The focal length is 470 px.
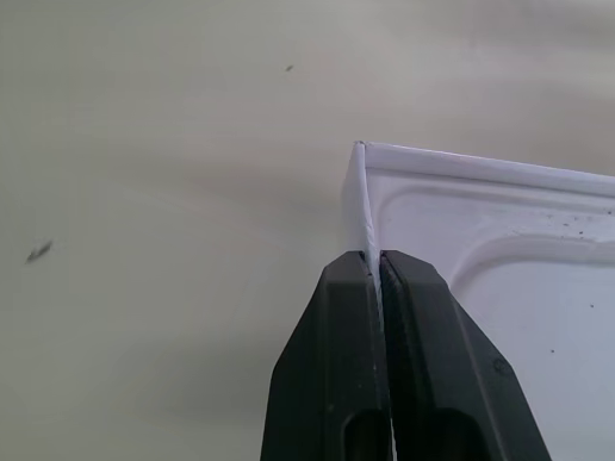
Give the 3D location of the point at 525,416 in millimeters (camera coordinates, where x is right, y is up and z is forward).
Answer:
(28, -24, 59)

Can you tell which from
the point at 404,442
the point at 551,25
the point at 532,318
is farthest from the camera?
the point at 551,25

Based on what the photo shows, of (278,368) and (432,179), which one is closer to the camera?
(278,368)

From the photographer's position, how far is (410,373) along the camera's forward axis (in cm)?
6.4

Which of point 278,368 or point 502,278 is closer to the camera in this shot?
point 278,368

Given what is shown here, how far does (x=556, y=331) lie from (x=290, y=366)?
76 millimetres

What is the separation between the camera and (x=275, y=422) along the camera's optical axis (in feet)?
0.203

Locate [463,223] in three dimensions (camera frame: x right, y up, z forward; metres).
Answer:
(0.040, 0.002, 0.119)

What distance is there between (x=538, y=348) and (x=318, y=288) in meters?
0.062

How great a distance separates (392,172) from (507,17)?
6.81 inches

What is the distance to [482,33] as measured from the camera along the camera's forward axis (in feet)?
0.738

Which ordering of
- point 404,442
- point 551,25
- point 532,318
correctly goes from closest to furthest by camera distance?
point 404,442
point 532,318
point 551,25

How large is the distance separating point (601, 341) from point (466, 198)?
4.8 cm

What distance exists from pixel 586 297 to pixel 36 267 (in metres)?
0.141

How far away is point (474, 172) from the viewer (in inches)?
4.88

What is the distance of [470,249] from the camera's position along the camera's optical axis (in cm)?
11.6

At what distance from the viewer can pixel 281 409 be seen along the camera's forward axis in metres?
0.063

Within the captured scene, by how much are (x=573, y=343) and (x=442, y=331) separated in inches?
2.42

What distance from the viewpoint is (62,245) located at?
0.421ft

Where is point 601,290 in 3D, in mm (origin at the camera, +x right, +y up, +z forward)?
(76, -15, 118)

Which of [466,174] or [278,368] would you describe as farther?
[466,174]

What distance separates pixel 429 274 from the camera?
80 mm

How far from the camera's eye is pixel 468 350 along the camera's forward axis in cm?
6.5
